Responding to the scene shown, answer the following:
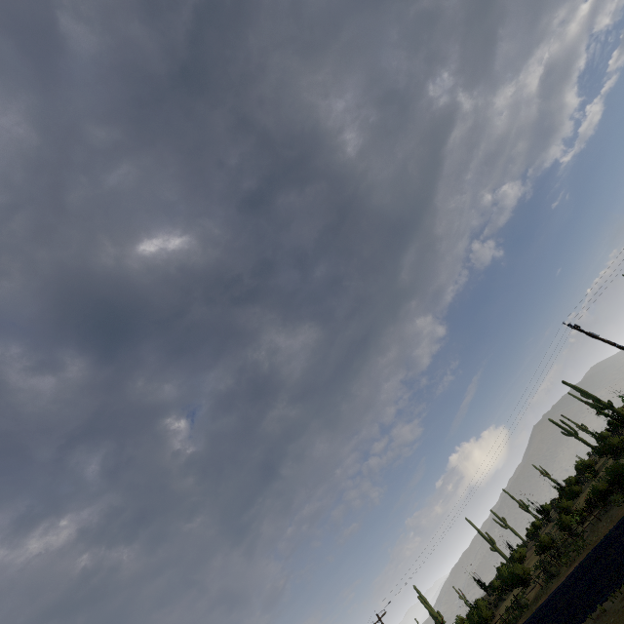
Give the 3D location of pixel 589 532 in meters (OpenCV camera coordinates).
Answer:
(20.09, 15.99, 22.59)

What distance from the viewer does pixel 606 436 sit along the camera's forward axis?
177ft

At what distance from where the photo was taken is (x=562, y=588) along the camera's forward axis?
65.1 ft

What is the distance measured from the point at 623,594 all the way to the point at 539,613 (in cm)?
1227

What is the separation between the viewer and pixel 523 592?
29.7 m

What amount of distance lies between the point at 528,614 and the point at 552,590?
3246 millimetres

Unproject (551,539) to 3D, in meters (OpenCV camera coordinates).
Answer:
(24.96, 23.74, 32.53)

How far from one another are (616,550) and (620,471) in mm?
8743

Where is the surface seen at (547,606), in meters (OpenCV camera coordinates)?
(14.98, 18.76, 19.84)

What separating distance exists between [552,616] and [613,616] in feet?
28.1

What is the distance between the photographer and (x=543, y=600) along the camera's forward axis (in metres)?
22.3

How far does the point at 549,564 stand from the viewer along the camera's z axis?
2369 cm

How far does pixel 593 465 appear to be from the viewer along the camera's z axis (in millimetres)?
47656

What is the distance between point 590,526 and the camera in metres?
24.0

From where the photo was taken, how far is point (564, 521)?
95.9 ft

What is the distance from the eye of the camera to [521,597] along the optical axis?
28.2 metres
